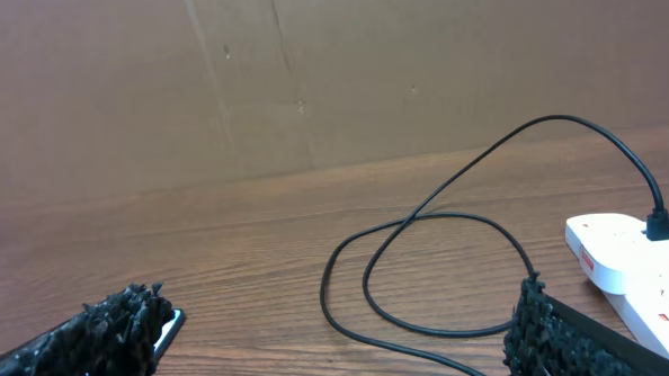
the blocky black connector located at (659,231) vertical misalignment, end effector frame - Down: 75 millimeters
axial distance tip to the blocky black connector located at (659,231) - 148 millimeters
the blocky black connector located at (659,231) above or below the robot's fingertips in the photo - Above
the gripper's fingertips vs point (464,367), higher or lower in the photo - Higher
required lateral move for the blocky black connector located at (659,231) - Right
